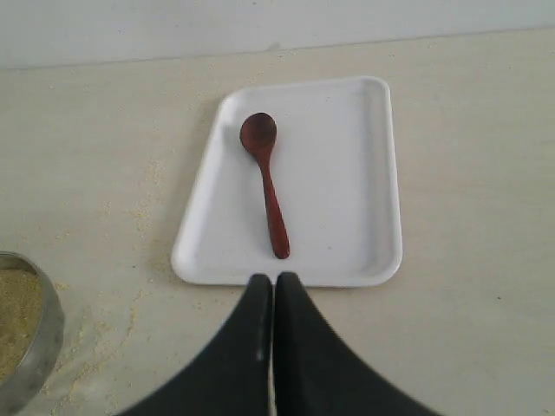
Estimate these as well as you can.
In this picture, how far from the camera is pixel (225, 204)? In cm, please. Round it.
42 cm
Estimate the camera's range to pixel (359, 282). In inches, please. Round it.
13 in
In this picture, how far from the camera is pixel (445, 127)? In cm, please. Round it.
43 cm
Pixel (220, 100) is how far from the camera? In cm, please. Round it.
54 cm
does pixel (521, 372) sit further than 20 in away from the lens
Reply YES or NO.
NO
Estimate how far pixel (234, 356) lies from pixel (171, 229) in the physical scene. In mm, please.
355 mm
